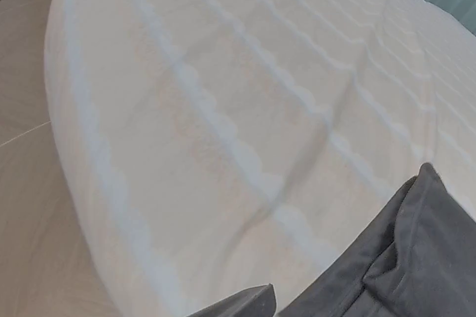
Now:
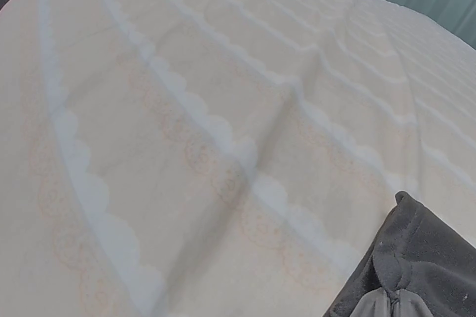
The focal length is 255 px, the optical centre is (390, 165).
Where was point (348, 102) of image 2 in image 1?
[387, 90]
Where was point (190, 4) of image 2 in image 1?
out of view
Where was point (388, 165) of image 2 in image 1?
[414, 139]
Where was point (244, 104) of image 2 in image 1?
[318, 81]
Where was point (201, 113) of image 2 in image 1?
[291, 83]
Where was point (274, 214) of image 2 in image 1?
[344, 156]
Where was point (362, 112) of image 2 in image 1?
[396, 98]
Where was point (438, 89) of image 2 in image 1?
[453, 87]
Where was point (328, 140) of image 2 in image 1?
[374, 115]
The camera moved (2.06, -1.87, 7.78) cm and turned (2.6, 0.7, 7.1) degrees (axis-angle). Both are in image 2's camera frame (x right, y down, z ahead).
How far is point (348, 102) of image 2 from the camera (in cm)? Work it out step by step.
Same point in image 1: (387, 90)
Lens distortion: small
Without the rotation = (387, 90) rotated by (-2.6, -0.7, -7.1) degrees = (376, 103)
Shift in x = 376 - 348 = 28 px
Pixels from centre = 376 - 390 = -14 px
Depth = (focal length · move right - pixels from centre · move ahead) / shift = (255 · 2.06 - (-14) · 7.78) / 28 = (525.3 - (-108.92)) / 28 = 634.22 / 28 = 22.7 cm
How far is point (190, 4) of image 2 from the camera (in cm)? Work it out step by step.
Same point in image 1: out of view, so can't triangulate
Depth by eye ≈ 21.1 cm
